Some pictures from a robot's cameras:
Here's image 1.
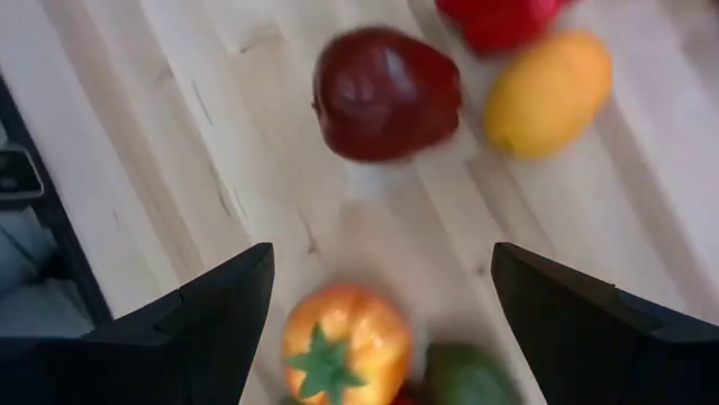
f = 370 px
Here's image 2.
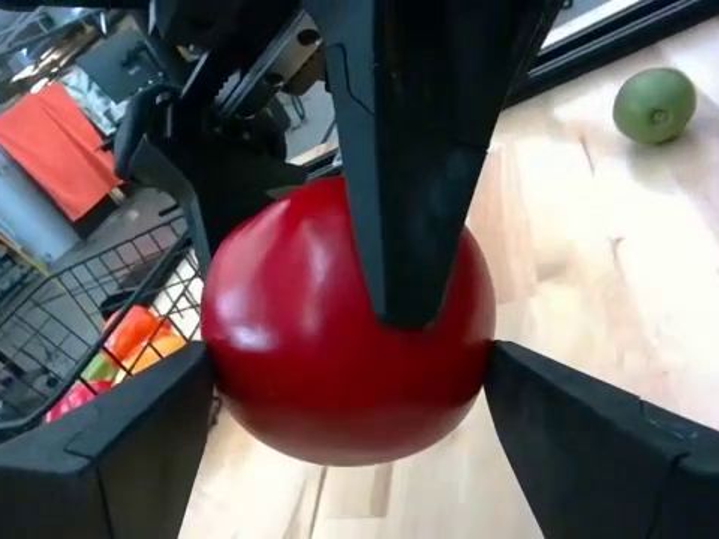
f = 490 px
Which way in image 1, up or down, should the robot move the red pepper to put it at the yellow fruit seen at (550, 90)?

down

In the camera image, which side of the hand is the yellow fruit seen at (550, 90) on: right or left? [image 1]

right

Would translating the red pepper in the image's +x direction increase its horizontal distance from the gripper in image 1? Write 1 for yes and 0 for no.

1

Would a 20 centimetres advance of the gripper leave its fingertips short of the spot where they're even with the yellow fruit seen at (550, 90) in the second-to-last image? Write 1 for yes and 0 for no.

0

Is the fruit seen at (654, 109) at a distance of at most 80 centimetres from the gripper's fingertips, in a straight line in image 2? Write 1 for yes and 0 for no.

1

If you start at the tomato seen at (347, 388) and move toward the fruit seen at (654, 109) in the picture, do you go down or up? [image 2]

up

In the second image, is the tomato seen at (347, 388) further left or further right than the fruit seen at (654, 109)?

left

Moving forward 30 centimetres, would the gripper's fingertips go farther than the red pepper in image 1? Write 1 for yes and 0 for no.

1

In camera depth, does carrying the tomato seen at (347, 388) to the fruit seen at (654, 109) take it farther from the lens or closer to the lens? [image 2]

farther

